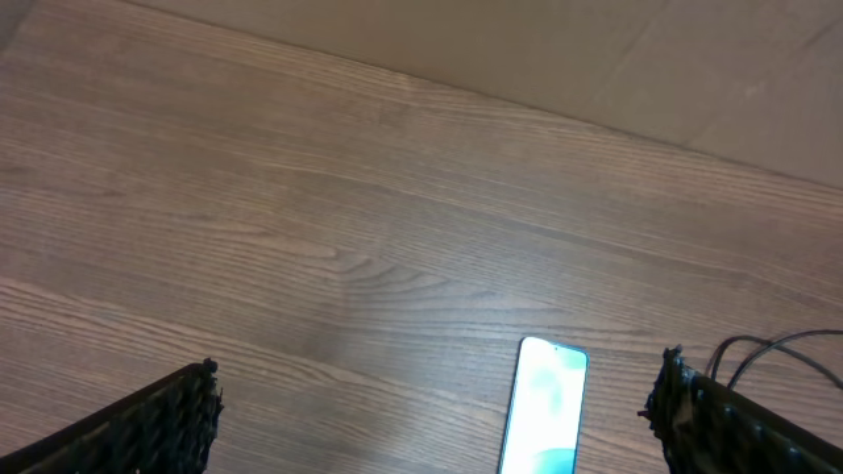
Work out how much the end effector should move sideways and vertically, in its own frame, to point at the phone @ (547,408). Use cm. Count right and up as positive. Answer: [13, -29]
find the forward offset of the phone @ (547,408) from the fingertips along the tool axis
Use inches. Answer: 10
